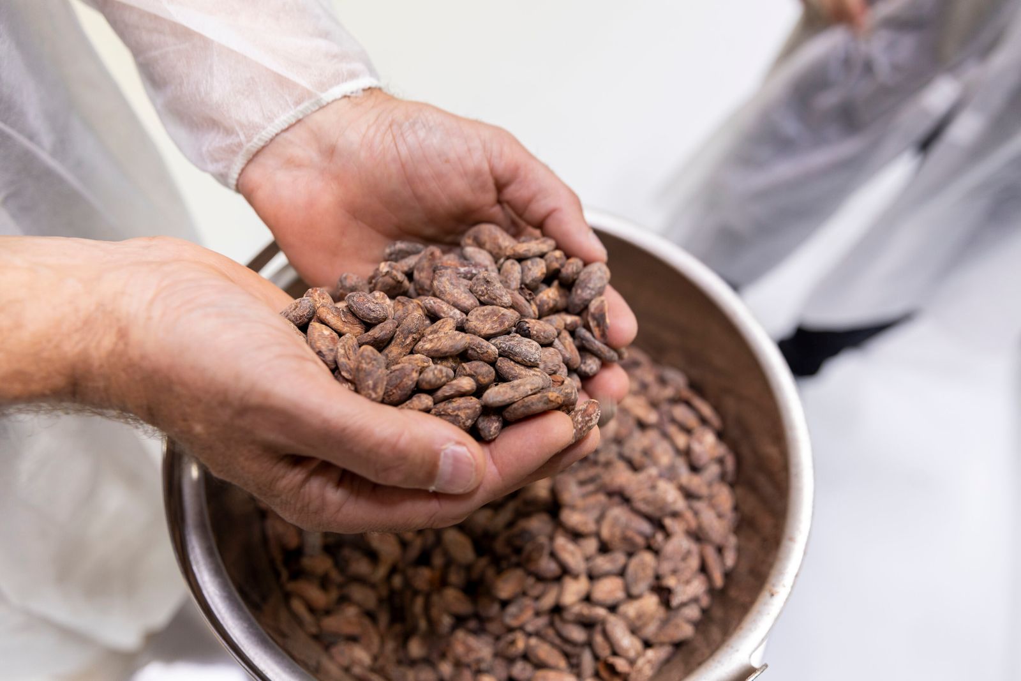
**depth check: the cocoa bean at (515, 390) beyond the point at (129, 13)? (Y/N)**
N

**From where this photo was taken, how far away is the sleeve cuff?**
35.6 cm

**Tell me which of the pile of cocoa beans at (468, 331) and the point at (88, 343) sits nearer to the lens.**
the point at (88, 343)

**What depth does the camera see the point at (80, 526) at?**
38.1 cm

